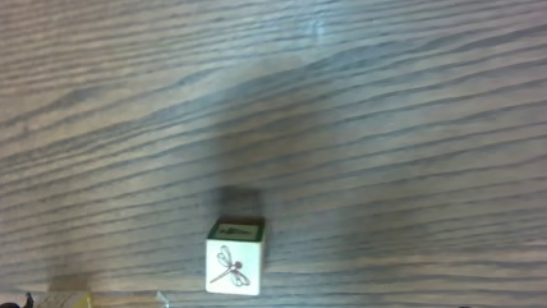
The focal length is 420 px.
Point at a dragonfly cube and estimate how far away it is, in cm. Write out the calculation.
Pixel: (234, 243)
Edge pixels: (206, 258), (262, 258)
Size in the image = 262 - 206 = 56 px
True size ~ 3.0 cm
Distance = focal length * true size / size in the image = 420 * 3.0 / 56 = 22.5 cm
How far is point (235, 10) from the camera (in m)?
0.223
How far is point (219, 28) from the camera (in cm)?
22.6
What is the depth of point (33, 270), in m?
0.269
